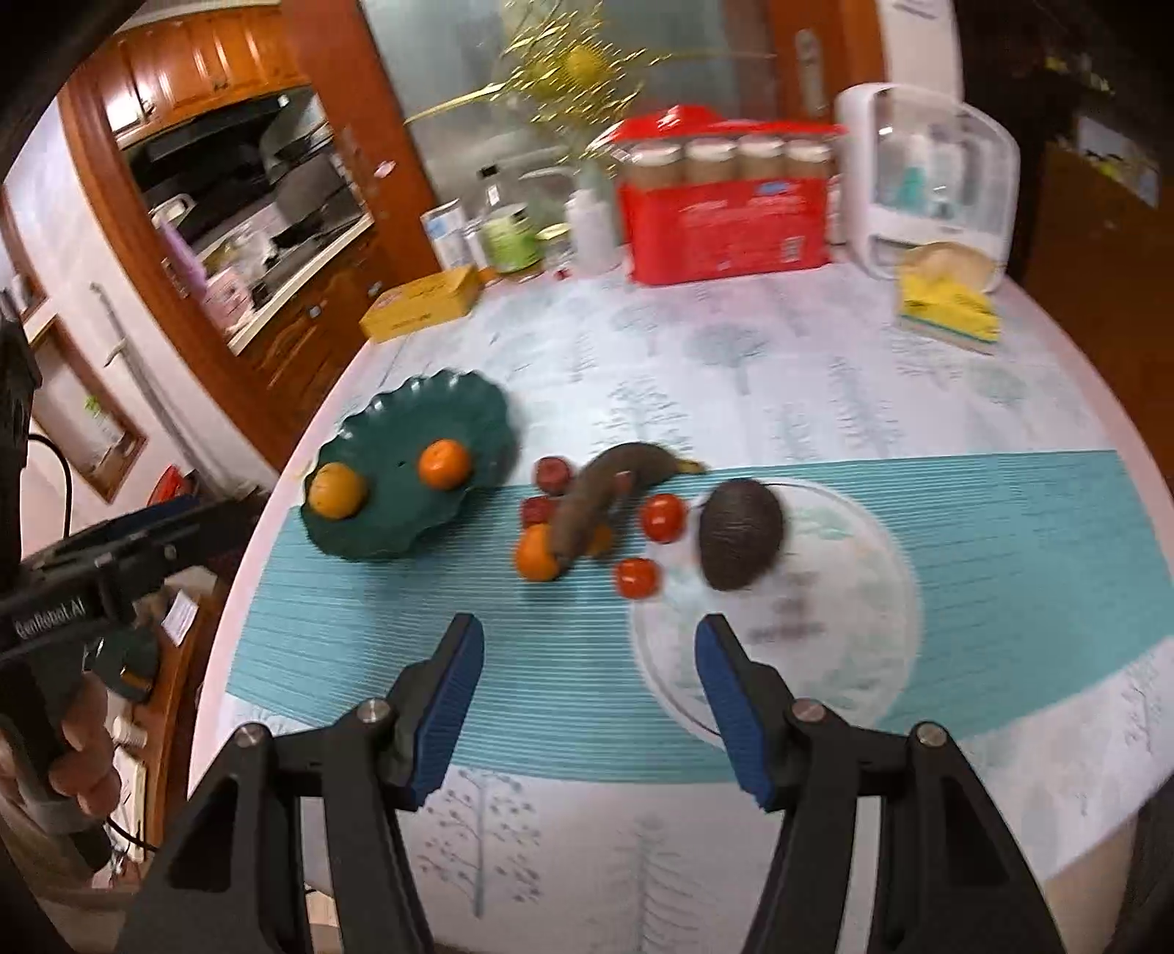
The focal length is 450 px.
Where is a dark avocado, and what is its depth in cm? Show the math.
Position in the image: (737, 535)
Endpoints: (731, 590), (751, 479)
Apparent size = √((751 − 731)² + (590 − 479)²) = 113 px
Real size ≈ 7.0 cm
Distance = focal length × real size ÷ apparent size = 450 × 7.0 ÷ 113 = 27.9 cm
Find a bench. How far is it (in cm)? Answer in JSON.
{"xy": [734, 352], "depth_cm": 42.6}
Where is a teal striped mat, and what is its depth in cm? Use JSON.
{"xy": [550, 673], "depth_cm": 27.6}
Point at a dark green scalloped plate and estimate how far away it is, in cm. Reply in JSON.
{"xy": [388, 410], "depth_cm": 47.1}
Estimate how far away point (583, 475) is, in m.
0.293
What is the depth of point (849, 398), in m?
0.359
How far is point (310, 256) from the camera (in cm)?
130.0
